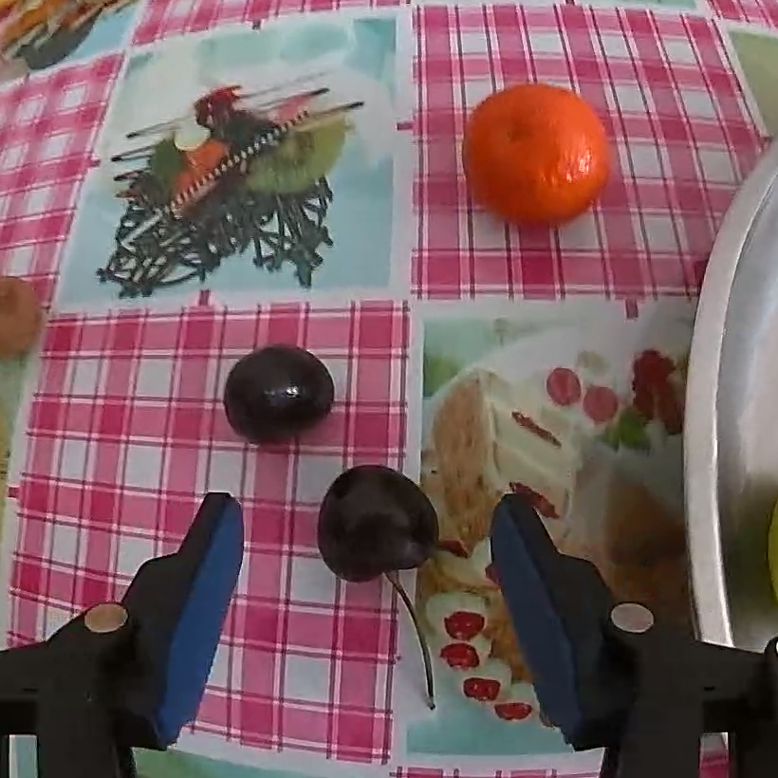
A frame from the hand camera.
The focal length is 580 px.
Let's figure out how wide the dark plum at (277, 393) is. 1.1 inches
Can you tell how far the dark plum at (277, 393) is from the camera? 5.3 inches
